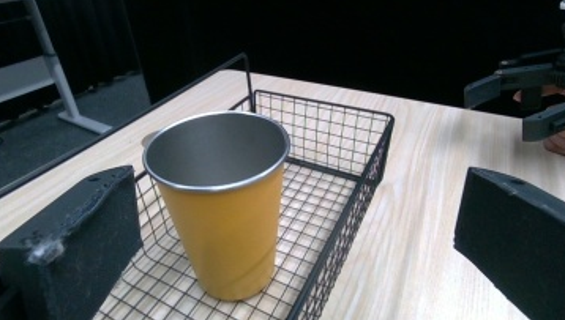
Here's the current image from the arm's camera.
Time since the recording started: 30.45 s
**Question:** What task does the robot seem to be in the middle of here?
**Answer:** Moving a cup in or out of a basket

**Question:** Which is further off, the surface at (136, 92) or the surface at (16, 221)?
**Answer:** The surface at (136, 92).

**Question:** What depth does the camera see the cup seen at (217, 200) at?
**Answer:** 0.170m.

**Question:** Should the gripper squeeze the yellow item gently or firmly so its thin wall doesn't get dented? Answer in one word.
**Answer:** Gently

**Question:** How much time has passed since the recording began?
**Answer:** 30.45 s

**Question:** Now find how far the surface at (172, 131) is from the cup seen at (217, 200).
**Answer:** 0.073m.

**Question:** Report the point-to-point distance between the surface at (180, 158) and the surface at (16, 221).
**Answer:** 0.215m.

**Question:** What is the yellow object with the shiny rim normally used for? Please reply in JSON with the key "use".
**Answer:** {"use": "holding drinks"}

